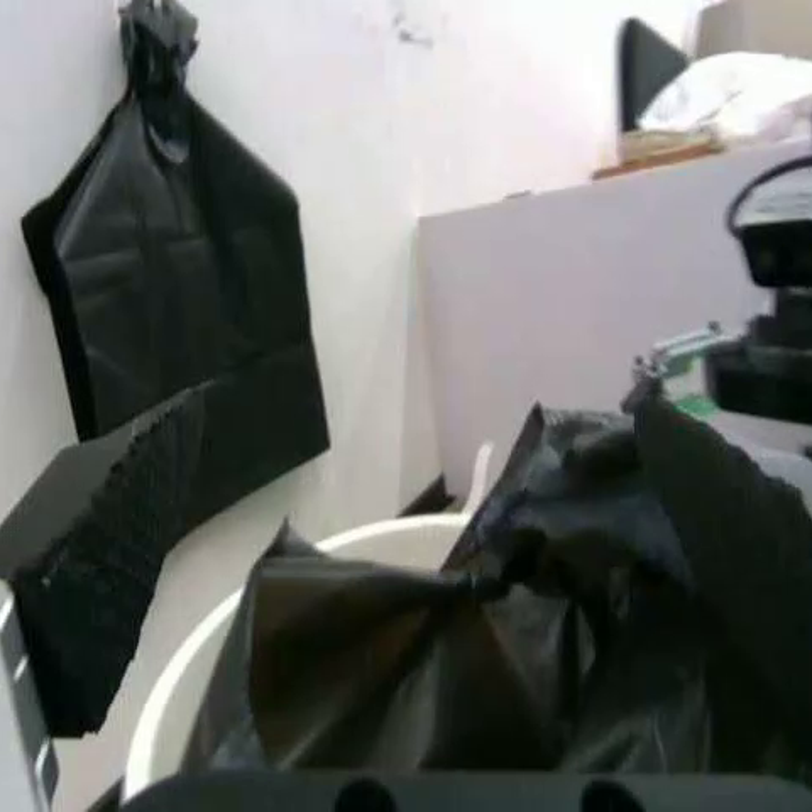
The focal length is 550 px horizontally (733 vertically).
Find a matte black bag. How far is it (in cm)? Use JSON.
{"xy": [166, 252], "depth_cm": 56.4}
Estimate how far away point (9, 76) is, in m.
0.477
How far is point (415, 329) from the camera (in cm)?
100.1
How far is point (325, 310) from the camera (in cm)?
80.7
